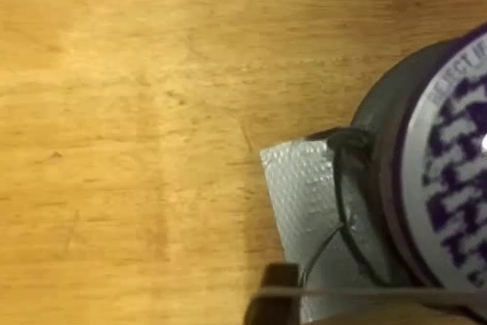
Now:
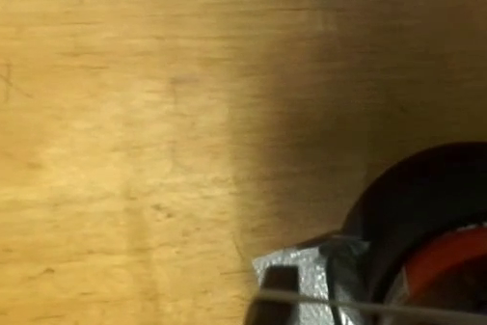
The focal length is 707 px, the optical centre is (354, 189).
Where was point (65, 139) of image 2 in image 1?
[87, 23]
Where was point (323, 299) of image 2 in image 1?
[330, 194]
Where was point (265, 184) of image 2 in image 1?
[278, 74]
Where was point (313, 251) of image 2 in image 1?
[322, 143]
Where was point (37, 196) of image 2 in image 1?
[53, 79]
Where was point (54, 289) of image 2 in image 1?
[60, 175]
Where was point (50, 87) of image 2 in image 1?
out of view
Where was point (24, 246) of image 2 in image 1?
[35, 129]
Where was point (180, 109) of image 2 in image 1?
out of view
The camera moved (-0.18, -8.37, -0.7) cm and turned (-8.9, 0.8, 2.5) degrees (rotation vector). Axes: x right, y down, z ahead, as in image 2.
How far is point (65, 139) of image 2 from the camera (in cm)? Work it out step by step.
Same point in image 1: (87, 23)
Lens distortion: small
Without the rotation = (87, 23) rotated by (8.9, -0.8, -2.5) degrees = (52, -87)
Parallax in y = -87 - 139 = -226 px
Pixels from centre = -87 - 189 = -276 px
Depth = (focal length * move down - pixels from centre * move ahead) / parallax = (707 * (-8.37) - (-276) * (-0.7)) / (-226) = (-5917.59 - 193.2) / (-226) = -6110.79 / (-226) = 27.0 cm
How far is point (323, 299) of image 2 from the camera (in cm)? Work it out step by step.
Same point in image 1: (330, 194)
Lens distortion: small
Without the rotation = (330, 194) rotated by (8.9, -0.8, -2.5) degrees = (318, 85)
Parallax in y = 85 - 299 = -214 px
Pixels from centre = 85 - 189 = -104 px
Depth = (focal length * move down - pixels from centre * move ahead) / parallax = (707 * (-8.37) - (-104) * (-0.7)) / (-214) = (-5917.59 - 72.8) / (-214) = -5990.39 / (-214) = 28.0 cm
